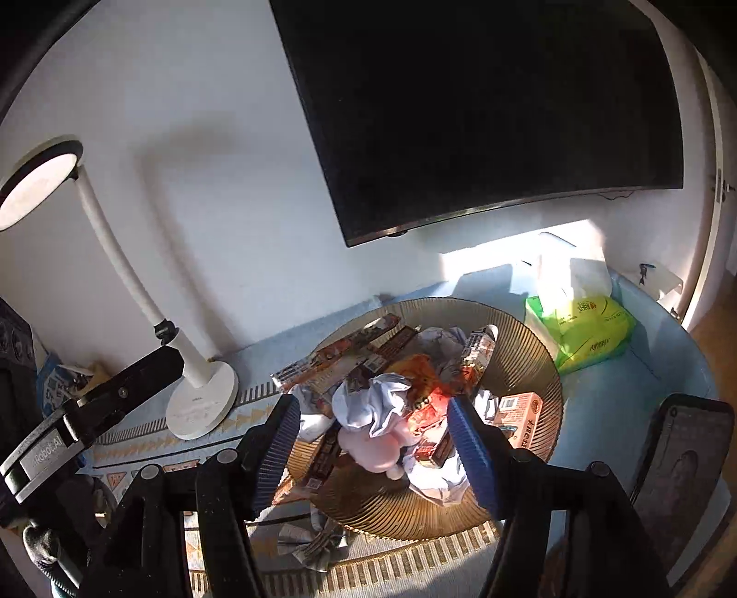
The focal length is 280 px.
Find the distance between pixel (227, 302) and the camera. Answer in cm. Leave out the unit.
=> 42.7
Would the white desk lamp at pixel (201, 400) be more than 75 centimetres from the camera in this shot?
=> No.
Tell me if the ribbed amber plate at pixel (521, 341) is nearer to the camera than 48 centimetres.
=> Yes.
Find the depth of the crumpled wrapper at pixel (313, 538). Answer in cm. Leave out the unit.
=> 21.2
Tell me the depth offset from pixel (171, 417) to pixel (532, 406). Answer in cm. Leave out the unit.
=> -15.7
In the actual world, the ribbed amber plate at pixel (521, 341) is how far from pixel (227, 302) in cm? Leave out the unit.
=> 42.9
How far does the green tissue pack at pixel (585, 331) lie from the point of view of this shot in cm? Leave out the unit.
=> 25.8
